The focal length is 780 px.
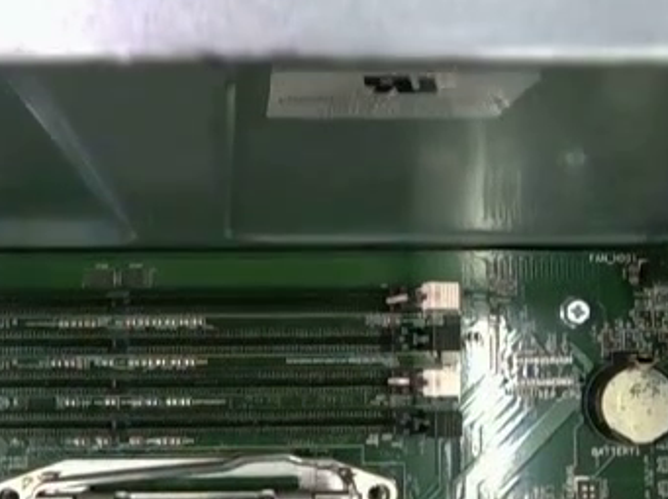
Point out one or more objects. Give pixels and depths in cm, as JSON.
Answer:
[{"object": "coin battery", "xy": [631, 404], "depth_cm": 20.3}]

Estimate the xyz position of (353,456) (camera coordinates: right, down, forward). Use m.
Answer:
(0.005, 0.053, 0.196)

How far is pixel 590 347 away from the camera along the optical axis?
210 mm

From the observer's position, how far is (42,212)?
0.157m

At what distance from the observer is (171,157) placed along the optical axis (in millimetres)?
120

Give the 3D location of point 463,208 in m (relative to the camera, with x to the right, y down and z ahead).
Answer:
(0.026, -0.008, 0.167)

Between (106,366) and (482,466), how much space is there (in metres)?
0.100

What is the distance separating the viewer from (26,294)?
0.189 meters

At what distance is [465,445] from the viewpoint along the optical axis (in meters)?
0.201

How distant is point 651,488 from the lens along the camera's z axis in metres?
0.207

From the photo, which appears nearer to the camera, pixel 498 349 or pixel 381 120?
pixel 381 120

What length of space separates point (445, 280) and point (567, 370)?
4.0 centimetres

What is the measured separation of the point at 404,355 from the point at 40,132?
0.115 m

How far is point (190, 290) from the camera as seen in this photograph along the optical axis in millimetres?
195

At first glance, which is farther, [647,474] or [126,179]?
[647,474]

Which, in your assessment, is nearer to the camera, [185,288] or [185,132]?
[185,132]

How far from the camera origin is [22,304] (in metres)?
0.189

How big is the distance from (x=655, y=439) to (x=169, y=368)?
0.411 ft
